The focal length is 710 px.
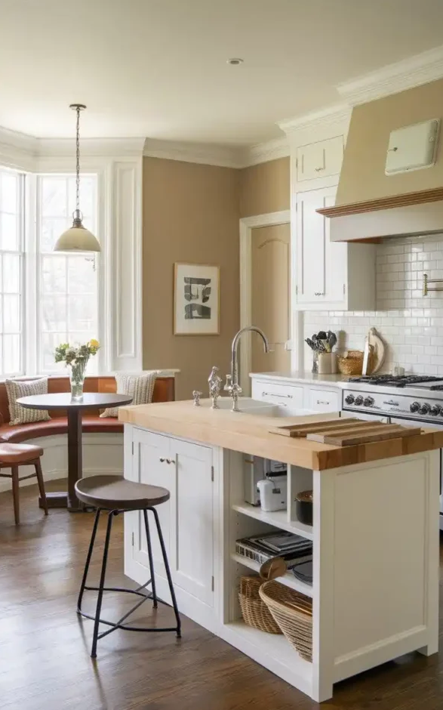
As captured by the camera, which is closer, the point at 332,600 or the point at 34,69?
the point at 332,600

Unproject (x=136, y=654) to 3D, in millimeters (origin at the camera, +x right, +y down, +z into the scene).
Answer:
(-357, 1264, 3019)

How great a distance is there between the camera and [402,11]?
3.97 m

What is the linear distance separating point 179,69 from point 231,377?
7.96 ft

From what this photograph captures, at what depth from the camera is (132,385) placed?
6529 millimetres

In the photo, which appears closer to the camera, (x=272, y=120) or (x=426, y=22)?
(x=426, y=22)

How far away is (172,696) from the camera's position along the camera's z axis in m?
2.67

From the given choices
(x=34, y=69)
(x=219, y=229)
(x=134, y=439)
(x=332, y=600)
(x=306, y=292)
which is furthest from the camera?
(x=219, y=229)

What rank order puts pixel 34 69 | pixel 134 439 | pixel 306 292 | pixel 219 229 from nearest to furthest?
pixel 134 439 → pixel 34 69 → pixel 306 292 → pixel 219 229

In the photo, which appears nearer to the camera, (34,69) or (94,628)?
(94,628)

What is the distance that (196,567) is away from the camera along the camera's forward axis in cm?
333

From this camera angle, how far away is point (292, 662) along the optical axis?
9.15ft

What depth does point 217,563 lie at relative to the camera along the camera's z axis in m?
3.18

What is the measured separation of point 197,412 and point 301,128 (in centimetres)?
341

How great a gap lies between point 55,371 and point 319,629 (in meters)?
4.83

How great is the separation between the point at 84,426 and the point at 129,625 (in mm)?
3092

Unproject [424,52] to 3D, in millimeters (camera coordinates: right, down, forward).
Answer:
(1310, -1950, 4609)

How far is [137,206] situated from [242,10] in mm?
3069

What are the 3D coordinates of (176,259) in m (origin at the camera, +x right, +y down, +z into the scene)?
(-0.45, -0.94, 7.08)

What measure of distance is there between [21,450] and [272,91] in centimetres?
325

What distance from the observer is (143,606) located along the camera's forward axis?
353 cm

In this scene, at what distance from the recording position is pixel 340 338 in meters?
6.08

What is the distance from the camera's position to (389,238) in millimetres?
5481
